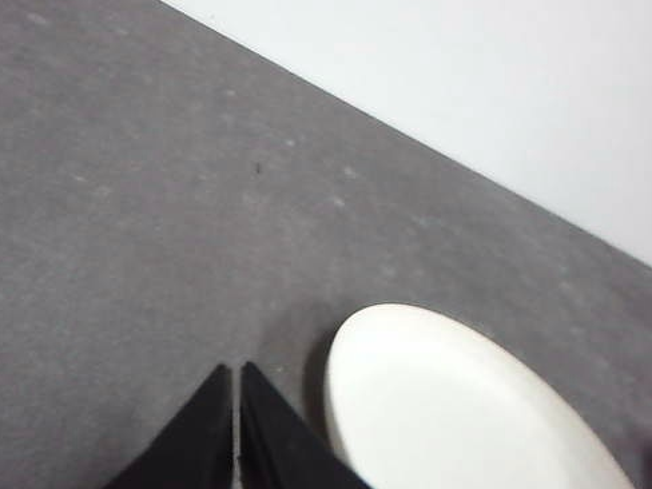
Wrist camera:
Compared with the fingertips, the white plate @ (442,421) sits off to the side by 4.5 inches right.
Looking down the gripper's axis, the fingertips are behind the white plate @ (442,421) by 7.2 inches.
Looking through the wrist camera, the vertical separation between the gripper's forward line and the white plate @ (442,421) is 5.8 inches down.
